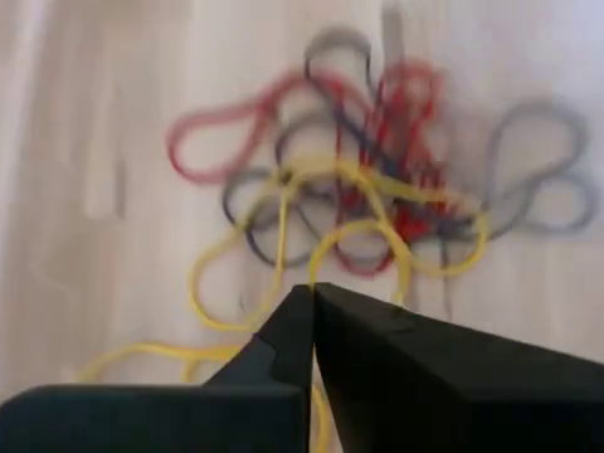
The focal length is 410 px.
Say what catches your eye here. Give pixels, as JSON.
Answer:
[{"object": "yellow band", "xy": [244, 272]}]

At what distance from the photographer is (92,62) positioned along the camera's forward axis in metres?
0.187

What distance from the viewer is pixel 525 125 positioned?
180mm

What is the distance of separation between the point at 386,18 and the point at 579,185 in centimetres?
11.0

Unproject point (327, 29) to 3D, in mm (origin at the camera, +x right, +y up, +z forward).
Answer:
(12, 91, 190)

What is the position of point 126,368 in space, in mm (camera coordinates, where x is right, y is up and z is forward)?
(-71, -57, 157)

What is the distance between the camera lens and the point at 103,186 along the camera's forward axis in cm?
17.4

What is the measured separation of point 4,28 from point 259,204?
0.160 m

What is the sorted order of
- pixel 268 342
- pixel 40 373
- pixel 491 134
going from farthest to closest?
1. pixel 491 134
2. pixel 40 373
3. pixel 268 342

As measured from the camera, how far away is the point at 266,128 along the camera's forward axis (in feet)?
0.588

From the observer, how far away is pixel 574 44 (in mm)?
188

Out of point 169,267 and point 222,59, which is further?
point 222,59

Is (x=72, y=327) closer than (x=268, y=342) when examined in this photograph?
No

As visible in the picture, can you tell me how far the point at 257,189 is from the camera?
0.173 meters

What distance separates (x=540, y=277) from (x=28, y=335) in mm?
209

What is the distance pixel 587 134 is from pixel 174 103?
7.03 inches

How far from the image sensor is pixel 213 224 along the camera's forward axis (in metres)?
0.170

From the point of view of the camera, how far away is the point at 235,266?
166mm
